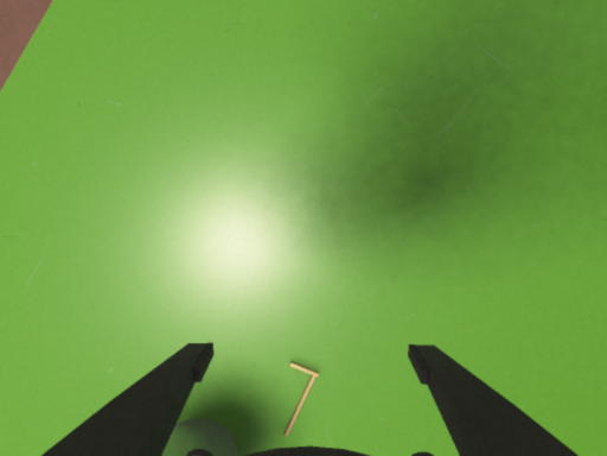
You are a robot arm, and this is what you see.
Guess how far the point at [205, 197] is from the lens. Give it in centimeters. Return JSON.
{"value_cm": 24.3}
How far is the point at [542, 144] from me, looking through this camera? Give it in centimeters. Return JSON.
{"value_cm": 23.0}
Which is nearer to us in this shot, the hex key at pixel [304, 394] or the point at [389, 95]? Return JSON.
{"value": "point at [389, 95]"}
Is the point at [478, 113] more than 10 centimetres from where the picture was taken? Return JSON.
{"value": true}
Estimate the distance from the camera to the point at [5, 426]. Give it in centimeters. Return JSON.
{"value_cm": 28.0}
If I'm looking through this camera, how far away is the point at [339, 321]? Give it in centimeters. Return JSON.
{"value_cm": 25.6}
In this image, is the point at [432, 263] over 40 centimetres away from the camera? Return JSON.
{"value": false}
